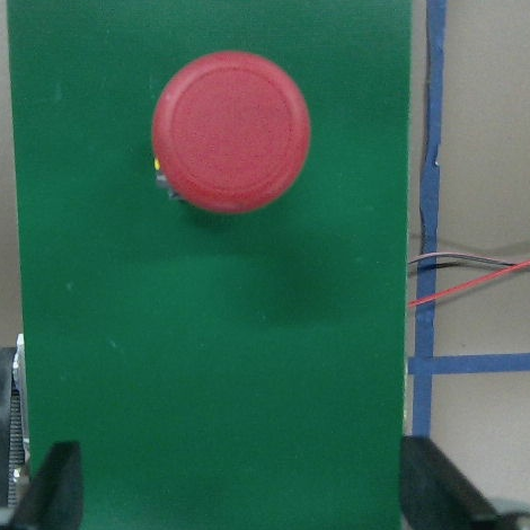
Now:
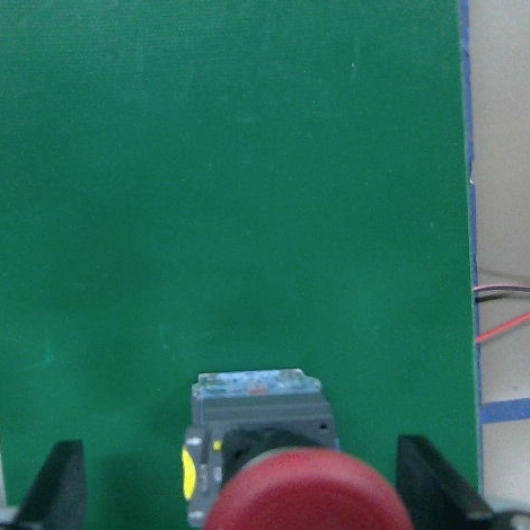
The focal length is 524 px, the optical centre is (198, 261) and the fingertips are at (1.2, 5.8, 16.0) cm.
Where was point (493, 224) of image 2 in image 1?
[452, 201]
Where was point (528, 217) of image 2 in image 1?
[485, 196]
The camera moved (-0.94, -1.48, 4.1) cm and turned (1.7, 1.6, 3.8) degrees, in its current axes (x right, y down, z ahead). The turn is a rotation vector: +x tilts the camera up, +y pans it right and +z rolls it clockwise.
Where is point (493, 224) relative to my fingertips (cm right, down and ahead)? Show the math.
Same point in image 1: (452, 201)
Lens distortion: small
With the camera's turn undone = (452, 201) rotated by (-1.7, -1.6, -3.8) degrees = (429, 201)
Disparity in x = 429 - 493 = -64 px
Pixels from centre = 429 - 198 = 231 px
Depth = (focal length * move right - pixels from centre * move ahead) / disparity = (524 * (-0.94) - 231 * 4.1) / (-64) = (-492.56 - 947.1) / (-64) = -1439.66 / (-64) = 22.5 cm
Right of the camera = (x - centre x) * depth / focal length = (493 - 198) * 22.5 / 524 = 12.7 cm
Down from the camera = (y - centre y) * depth / focal length = (224 - 261) * 22.5 / 524 = -1.6 cm
Offset = (right, down, depth) - fingertips = (12.7, -1.6, 22.5) - (1.2, 5.8, 16.0) = (11.5, -7.4, 6.5) cm
Between the fingers? no
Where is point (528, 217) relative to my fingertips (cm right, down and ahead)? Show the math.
Same point in image 1: (485, 196)
Lens distortion: small
With the camera's turn undone = (485, 196) rotated by (-1.7, -1.6, -3.8) degrees = (461, 195)
Disparity in x = 461 - 528 = -67 px
Pixels from centre = 461 - 198 = 263 px
Depth = (focal length * move right - pixels from centre * move ahead) / disparity = (524 * (-0.94) - 263 * 4.1) / (-67) = (-492.56 - 1078.3) / (-67) = -1570.86 / (-67) = 23.4 cm
Right of the camera = (x - centre x) * depth / focal length = (528 - 198) * 23.4 / 524 = 14.7 cm
Down from the camera = (y - centre y) * depth / focal length = (217 - 261) * 23.4 / 524 = -2.0 cm
Offset = (right, down, depth) - fingertips = (14.7, -2.0, 23.4) - (1.2, 5.8, 16.0) = (13.5, -7.8, 7.4) cm
Between the fingers? no
